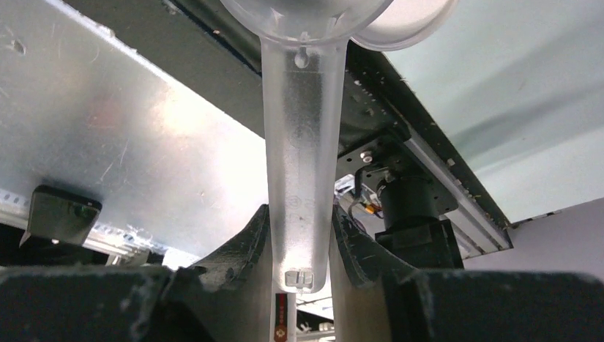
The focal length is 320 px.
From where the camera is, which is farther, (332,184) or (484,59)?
(484,59)

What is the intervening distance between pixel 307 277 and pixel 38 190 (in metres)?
0.45

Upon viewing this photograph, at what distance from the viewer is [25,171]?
39.4 centimetres

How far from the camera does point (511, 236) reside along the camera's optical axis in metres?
0.56

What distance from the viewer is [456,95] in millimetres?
297

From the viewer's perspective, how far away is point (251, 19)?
78 mm

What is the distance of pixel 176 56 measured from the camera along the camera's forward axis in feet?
0.86

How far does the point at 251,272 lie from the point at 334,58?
5.8 cm

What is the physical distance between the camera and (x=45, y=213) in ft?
1.47

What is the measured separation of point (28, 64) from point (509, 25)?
1.312ft

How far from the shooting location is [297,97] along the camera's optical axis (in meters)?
0.09

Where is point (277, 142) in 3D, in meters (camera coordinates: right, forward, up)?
(-0.008, 0.098, 0.009)

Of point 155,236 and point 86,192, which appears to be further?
point 155,236

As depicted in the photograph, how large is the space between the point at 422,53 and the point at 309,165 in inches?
8.38

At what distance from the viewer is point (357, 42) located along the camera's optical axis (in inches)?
9.56

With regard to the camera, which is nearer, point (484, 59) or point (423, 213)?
point (484, 59)

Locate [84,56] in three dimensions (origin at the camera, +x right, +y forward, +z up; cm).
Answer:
(-18.3, 26.4, 9.7)
